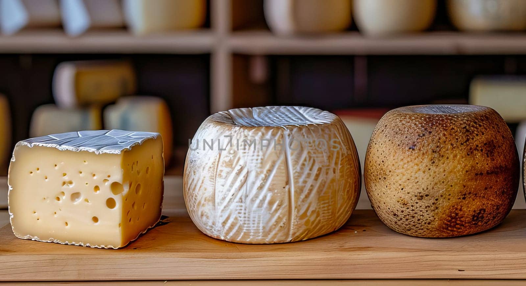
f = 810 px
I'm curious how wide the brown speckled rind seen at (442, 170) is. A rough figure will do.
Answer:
175mm
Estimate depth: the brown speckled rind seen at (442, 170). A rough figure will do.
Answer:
892mm
